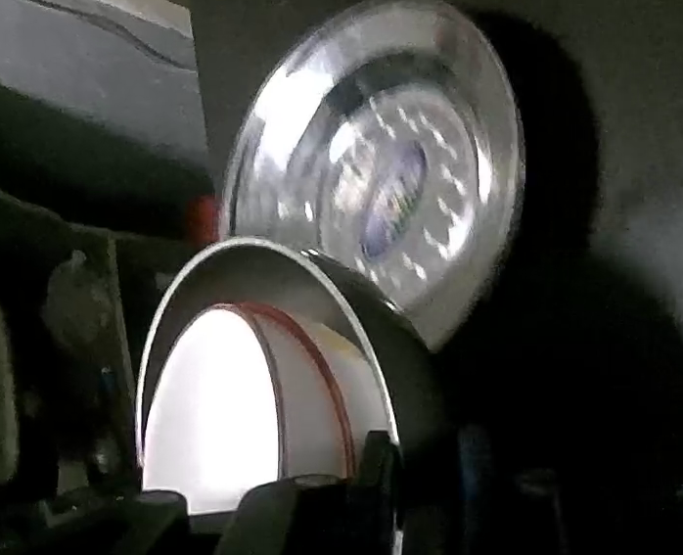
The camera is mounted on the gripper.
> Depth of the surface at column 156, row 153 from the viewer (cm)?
134.2
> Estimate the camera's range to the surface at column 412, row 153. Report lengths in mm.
290
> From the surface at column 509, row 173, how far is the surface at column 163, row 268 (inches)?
50.8
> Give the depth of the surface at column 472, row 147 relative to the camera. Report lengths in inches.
10.4
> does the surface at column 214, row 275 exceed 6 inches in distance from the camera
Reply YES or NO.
YES.
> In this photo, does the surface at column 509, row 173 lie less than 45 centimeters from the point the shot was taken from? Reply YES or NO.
YES.
